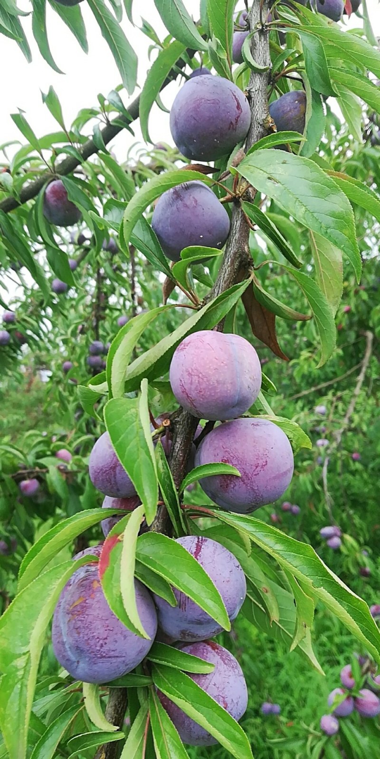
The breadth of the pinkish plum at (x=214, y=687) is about five centimetres.
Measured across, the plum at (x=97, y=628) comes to five centimetres.
